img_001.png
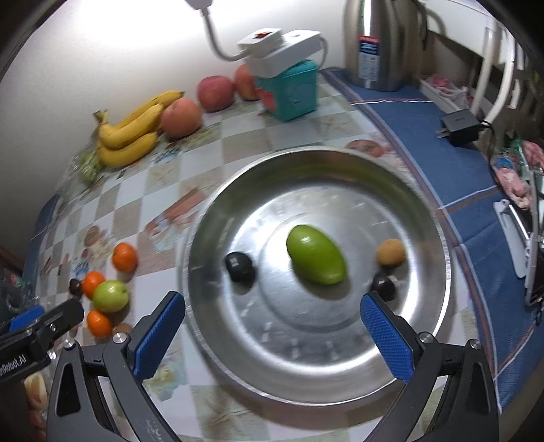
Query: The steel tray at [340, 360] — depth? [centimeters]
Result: about 13.9 centimetres
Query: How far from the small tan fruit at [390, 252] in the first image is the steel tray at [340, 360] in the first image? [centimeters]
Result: about 9.8 centimetres
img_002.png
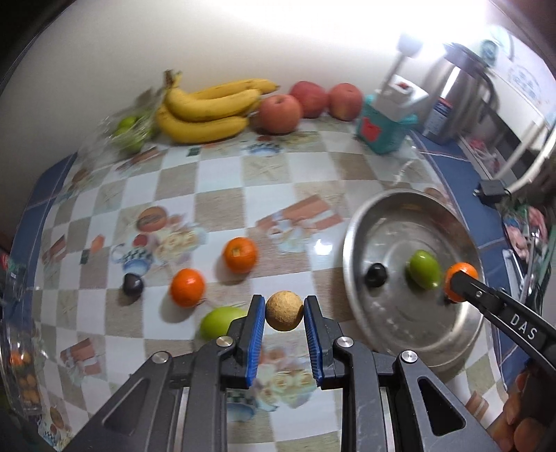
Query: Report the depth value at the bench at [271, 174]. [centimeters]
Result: about 28.5 centimetres
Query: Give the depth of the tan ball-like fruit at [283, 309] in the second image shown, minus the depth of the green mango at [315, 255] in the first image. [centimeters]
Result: -3.5 centimetres
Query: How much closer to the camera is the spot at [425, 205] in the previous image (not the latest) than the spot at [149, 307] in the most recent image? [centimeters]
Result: 5.4 centimetres
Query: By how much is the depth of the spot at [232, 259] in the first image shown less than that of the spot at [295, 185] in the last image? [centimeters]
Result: 10.4 centimetres
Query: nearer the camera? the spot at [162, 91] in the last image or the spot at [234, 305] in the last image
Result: the spot at [234, 305] in the last image
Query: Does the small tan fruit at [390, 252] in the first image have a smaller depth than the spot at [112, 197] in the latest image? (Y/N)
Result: Y
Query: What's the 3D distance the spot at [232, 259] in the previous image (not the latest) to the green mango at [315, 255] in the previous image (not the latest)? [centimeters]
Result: about 7.0 centimetres
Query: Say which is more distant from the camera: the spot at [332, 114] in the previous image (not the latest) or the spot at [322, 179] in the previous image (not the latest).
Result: the spot at [332, 114] in the previous image (not the latest)
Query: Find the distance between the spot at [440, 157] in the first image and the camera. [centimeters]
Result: about 20.7 centimetres
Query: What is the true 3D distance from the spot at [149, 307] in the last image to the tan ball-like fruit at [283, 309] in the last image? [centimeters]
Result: about 17.9 centimetres
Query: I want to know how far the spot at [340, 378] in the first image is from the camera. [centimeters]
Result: about 12.6 centimetres
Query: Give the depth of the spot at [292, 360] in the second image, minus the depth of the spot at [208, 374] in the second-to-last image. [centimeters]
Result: 4.1 centimetres
